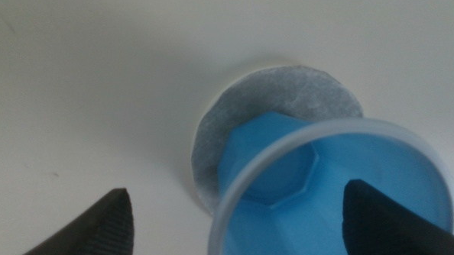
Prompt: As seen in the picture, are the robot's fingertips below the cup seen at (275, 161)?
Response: Yes.

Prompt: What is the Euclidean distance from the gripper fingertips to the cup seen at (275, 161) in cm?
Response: About 5.3 cm.

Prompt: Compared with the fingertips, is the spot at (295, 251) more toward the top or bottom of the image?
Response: Bottom.

